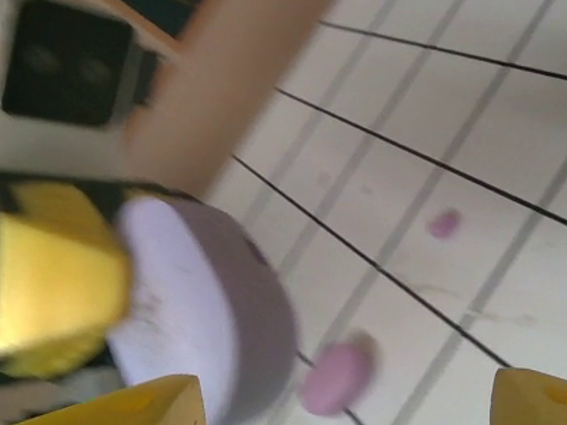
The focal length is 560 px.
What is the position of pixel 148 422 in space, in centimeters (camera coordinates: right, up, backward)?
(-1.7, -2.7, -7.5)

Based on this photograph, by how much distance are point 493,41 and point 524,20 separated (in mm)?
30

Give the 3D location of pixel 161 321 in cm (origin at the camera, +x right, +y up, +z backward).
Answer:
(-2.6, -2.3, -12.3)

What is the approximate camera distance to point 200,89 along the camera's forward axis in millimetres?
732

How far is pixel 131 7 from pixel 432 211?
1.460 feet

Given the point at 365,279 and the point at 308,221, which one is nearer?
the point at 365,279

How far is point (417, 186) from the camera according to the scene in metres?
0.463

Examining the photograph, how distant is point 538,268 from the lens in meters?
0.355

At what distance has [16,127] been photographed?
19.4 cm

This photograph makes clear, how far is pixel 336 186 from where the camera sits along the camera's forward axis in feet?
1.768

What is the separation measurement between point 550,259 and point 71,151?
0.295 m

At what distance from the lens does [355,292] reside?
46.6 centimetres

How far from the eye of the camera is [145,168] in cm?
73.6

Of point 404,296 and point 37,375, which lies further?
point 404,296

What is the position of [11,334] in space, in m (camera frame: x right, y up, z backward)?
(-0.061, -0.028, -0.133)

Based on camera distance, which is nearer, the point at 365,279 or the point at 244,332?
the point at 244,332

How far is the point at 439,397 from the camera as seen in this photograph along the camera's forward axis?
37.1 cm

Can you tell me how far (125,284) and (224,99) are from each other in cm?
64.4

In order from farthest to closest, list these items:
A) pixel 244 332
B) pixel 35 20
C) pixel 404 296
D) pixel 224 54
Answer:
pixel 224 54
pixel 404 296
pixel 35 20
pixel 244 332

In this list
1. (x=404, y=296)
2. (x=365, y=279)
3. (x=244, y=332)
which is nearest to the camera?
(x=244, y=332)

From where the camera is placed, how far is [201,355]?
0.383 ft

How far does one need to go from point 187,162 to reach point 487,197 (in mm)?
452

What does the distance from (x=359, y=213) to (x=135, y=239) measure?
1.259 feet
